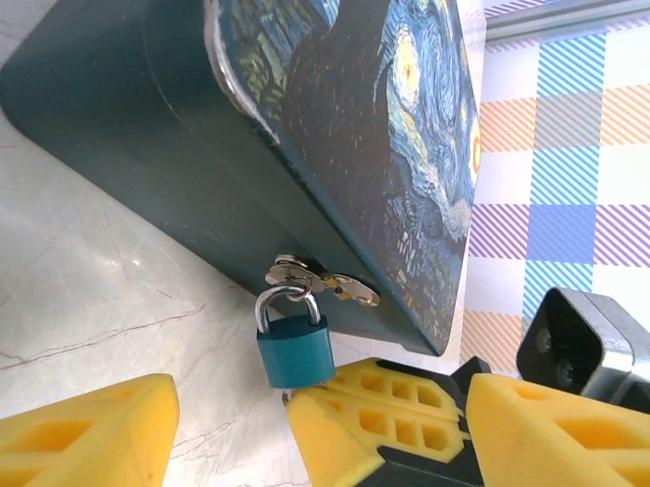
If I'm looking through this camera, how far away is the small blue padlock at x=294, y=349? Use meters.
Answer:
about 0.132m
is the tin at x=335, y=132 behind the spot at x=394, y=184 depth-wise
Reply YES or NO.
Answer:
NO
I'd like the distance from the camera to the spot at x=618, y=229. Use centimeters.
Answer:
about 56.7cm
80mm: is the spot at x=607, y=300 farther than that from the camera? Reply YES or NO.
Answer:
YES
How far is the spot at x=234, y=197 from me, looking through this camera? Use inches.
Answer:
about 3.7in
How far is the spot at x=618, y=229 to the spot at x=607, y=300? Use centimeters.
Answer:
about 52.6cm
